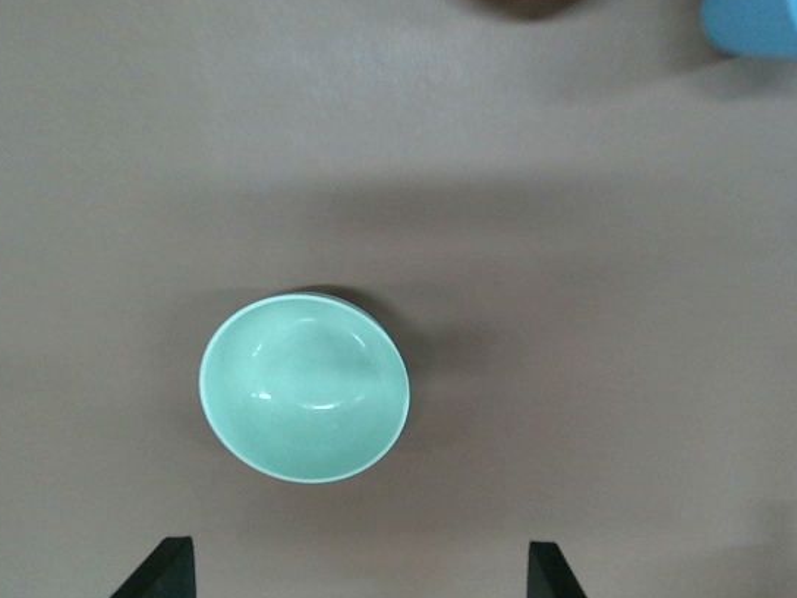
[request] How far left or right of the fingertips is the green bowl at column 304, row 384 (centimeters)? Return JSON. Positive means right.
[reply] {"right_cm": -5.9}
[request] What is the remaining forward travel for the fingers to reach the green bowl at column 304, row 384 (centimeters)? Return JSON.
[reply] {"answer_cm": 25.1}
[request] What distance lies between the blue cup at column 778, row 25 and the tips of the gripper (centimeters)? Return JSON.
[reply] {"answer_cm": 29.5}
